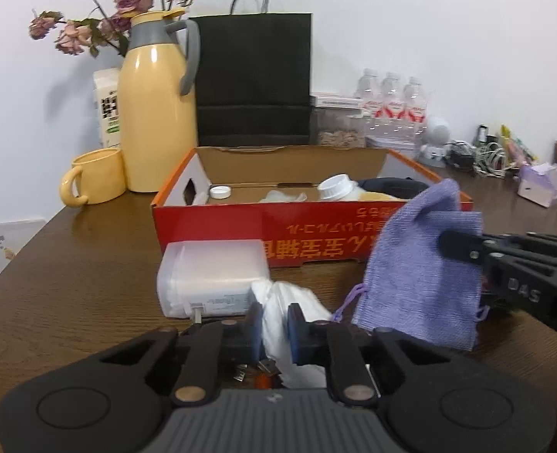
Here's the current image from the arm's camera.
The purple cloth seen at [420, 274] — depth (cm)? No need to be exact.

The depth is 19 centimetres.

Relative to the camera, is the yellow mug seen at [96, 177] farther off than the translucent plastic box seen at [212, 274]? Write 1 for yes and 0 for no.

1

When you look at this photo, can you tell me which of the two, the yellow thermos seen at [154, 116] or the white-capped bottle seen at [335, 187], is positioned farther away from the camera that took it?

The yellow thermos is deeper.

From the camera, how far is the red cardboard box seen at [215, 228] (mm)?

Roughly 240 millimetres.

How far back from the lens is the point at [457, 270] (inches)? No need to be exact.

Roughly 7 inches.

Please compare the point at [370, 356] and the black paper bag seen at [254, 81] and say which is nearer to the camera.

the point at [370, 356]

